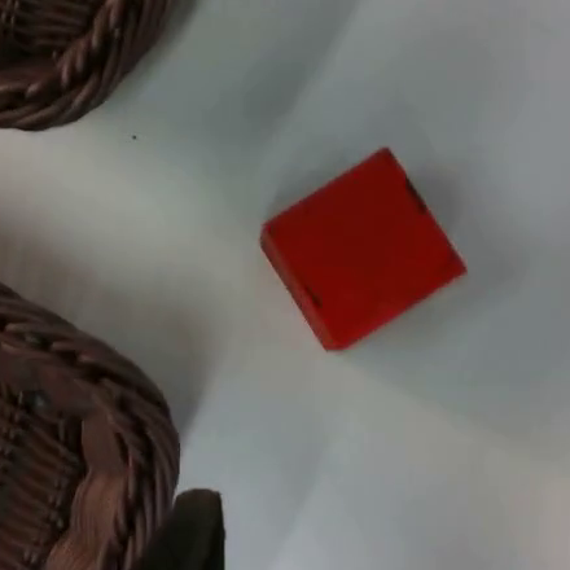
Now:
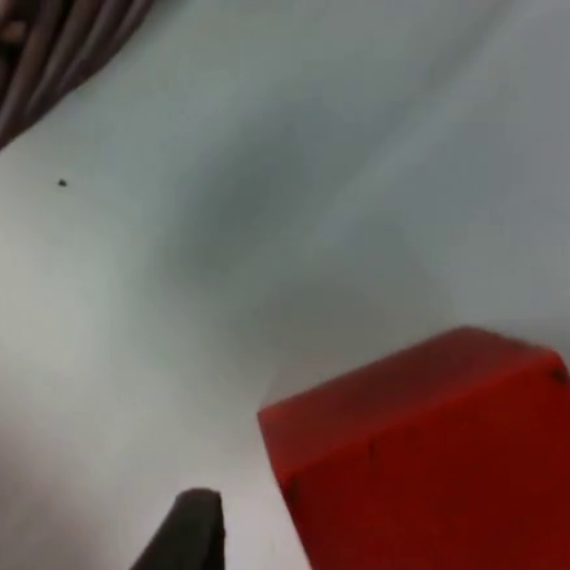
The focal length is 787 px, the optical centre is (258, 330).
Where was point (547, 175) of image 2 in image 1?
[393, 89]
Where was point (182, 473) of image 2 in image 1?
[220, 282]
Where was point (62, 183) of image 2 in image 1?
[134, 137]
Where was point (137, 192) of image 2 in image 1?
[173, 134]
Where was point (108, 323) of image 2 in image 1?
[167, 206]
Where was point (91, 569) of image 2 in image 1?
[179, 342]
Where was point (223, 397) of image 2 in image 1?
[236, 237]
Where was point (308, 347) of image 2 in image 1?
[279, 203]
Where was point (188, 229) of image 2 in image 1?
[203, 150]
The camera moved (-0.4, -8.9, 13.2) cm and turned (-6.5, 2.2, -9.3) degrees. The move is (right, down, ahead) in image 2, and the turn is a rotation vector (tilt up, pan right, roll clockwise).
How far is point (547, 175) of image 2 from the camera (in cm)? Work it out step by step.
Match in image 1: (393, 89)
Lens distortion: small
Corrected for the turn = (393, 89) rotated by (6.5, -2.2, 9.3) degrees = (413, 14)
Shift in y = 14 − 175 = -161 px
Pixels from centre = 14 − 330 = -316 px
Depth = (focal length × move down − pixels from centre × move ahead) / shift = (787 × (-8.9) − (-316) × 13.2) / (-161) = (-7004.3 − (-4171.2)) / (-161) = -2833.1 / (-161) = 17.6 cm
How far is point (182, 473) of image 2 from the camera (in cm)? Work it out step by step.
Match in image 1: (220, 282)
Lens distortion: small
Corrected for the turn = (220, 282) rotated by (6.5, -2.2, 9.3) degrees = (205, 183)
Shift in y = 183 − 473 = -290 px
Pixels from centre = 183 − 330 = -147 px
Depth = (focal length × move down − pixels from centre × move ahead) / shift = (787 × (-8.9) − (-147) × 13.2) / (-290) = (-7004.3 − (-1940.4)) / (-290) = -5063.9 / (-290) = 17.5 cm
